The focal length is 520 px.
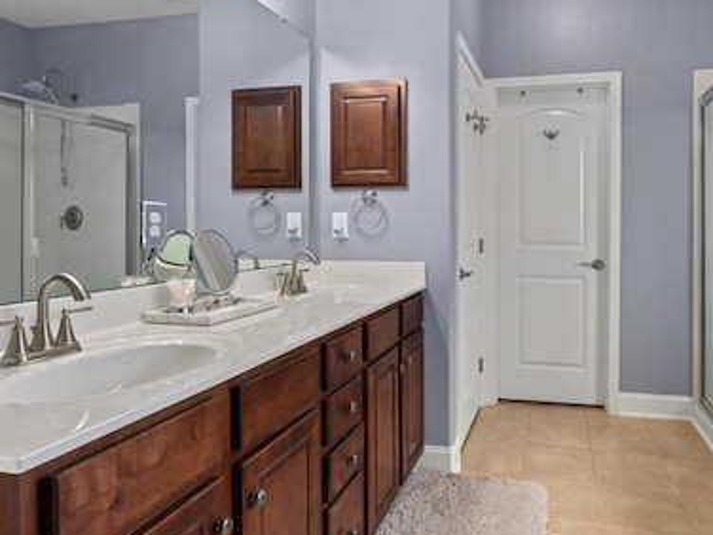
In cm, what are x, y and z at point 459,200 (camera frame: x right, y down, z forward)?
(50, -32, 240)

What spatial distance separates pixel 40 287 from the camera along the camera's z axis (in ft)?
4.19

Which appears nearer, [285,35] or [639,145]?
[285,35]

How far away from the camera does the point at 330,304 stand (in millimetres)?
1827

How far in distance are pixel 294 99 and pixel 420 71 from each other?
1.82 feet

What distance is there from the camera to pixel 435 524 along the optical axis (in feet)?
6.37

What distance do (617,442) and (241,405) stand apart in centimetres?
222

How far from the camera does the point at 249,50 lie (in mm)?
2023

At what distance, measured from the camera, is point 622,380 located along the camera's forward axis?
287cm

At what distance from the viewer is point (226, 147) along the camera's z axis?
191cm

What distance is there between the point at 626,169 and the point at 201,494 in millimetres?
2726

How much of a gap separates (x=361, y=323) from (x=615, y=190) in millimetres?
1945

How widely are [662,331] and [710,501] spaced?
1.06m

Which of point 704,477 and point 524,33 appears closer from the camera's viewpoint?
point 704,477

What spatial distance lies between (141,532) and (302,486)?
1.67ft

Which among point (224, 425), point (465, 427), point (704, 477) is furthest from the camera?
point (465, 427)

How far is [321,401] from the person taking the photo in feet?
4.69

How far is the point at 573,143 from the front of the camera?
2918 mm

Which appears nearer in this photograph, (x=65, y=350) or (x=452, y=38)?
(x=65, y=350)

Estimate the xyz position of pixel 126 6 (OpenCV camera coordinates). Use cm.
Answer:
(-61, -72, 150)

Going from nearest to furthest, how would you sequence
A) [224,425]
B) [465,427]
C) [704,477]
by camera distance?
[224,425]
[704,477]
[465,427]

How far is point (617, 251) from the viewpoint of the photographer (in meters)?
2.80

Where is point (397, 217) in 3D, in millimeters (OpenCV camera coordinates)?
(197, -229, 2316)
